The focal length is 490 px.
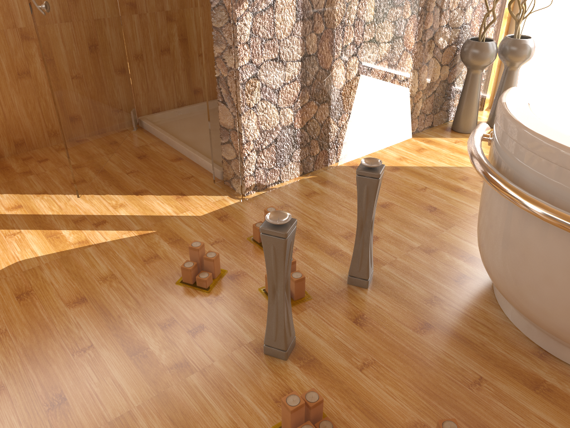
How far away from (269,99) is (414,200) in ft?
2.70

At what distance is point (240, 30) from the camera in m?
1.94

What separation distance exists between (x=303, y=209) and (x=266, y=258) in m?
0.95

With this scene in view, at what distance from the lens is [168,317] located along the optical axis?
5.41 feet

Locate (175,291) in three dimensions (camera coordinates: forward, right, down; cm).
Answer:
(176, -39, 28)

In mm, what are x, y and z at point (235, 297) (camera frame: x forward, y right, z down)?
(1735, -175, 292)

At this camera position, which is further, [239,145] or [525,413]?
[239,145]

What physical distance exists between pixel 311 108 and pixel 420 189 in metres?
0.66

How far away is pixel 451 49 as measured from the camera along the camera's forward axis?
9.41ft

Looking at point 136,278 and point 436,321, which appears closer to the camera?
point 436,321

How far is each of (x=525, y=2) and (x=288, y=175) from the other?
67.3 inches

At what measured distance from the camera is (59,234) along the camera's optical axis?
2.08m

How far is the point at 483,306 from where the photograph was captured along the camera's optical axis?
169cm

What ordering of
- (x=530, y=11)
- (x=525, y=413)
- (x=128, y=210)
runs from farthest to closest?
1. (x=530, y=11)
2. (x=128, y=210)
3. (x=525, y=413)

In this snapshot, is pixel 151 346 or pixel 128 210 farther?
pixel 128 210

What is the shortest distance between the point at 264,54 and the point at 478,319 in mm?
1316

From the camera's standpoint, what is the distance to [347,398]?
1371 mm

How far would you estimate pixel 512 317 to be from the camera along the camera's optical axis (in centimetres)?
161

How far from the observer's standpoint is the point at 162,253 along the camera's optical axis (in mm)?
1959

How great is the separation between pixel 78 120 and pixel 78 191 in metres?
0.33

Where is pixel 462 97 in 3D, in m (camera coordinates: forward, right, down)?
(2.97, 1.07, -0.70)

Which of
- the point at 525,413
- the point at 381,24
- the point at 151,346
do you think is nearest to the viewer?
the point at 525,413

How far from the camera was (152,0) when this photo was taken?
2918mm
